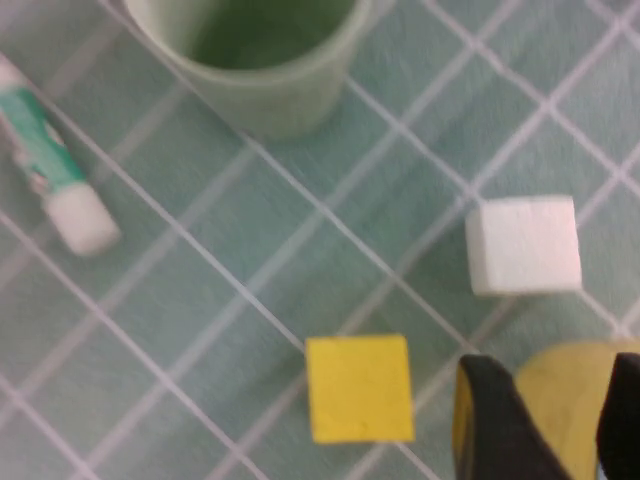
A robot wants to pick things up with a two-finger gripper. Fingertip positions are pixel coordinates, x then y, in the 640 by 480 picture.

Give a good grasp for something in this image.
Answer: [[284, 386], [427, 382]]

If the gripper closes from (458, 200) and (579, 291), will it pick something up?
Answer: Yes

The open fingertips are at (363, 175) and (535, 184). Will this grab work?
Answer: No

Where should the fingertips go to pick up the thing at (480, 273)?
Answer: [[425, 294], [597, 221]]

